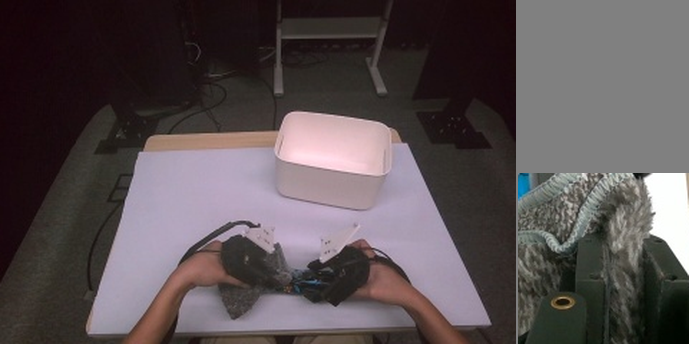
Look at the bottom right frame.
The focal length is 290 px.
depth of the spot at pixel (660, 319): 3.1 in.
nearest pick (the spot at pixel (685, 251), the spot at pixel (537, 177)): The spot at pixel (537, 177).
the spot at pixel (629, 269) camera depth: 3.6 in.
the spot at pixel (537, 177)–the spot at pixel (654, 311) distance: 3.8 in.
camera depth of the spot at pixel (682, 184): 7.9 in.
